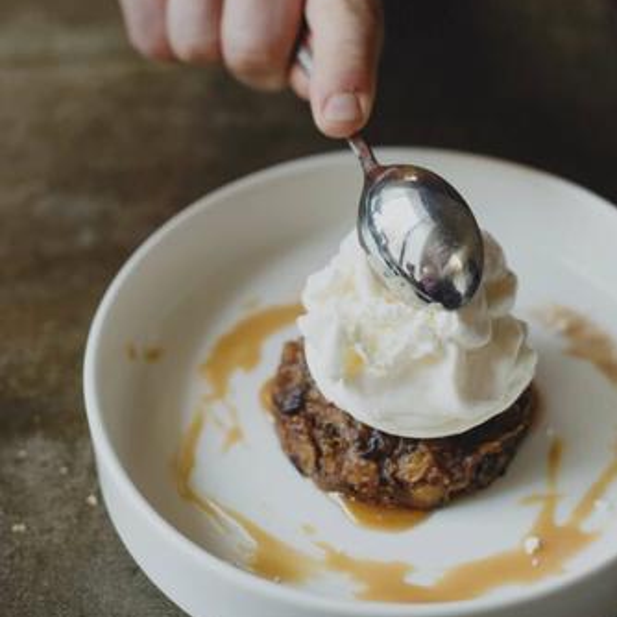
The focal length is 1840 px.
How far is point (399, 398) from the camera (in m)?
0.559
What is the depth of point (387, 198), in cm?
57.8
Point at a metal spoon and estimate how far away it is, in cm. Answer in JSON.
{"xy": [416, 228], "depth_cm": 56.7}
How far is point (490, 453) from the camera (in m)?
0.570
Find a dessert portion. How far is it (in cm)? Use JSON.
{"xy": [403, 385], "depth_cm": 55.9}
